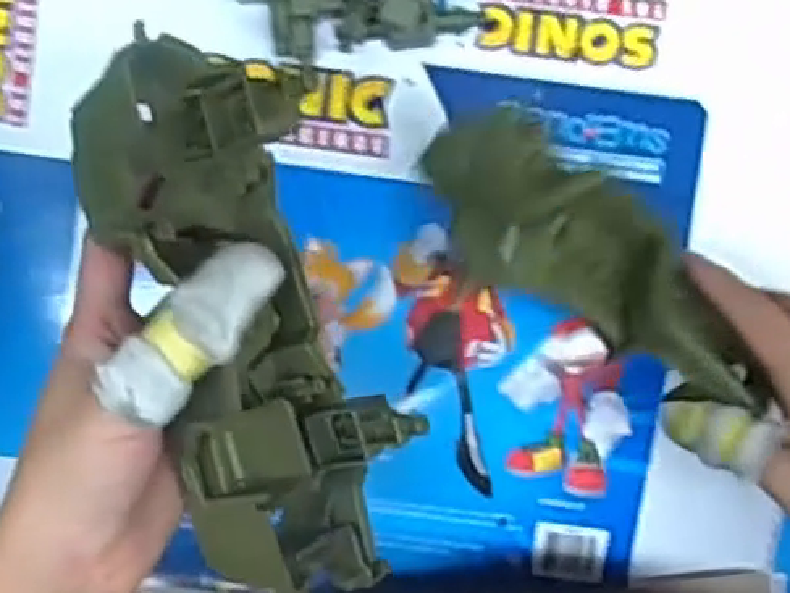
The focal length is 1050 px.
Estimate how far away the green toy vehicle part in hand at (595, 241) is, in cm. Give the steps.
Endpoints: (428, 144), (773, 401)
Actual span ≈ 17.5 cm
Span in the image = √((773 - 428)² + (401 - 144)²) = 430 px
Depth = focal length × actual span / span in the image = 1050 × 17.5 / 430 = 42.7 cm
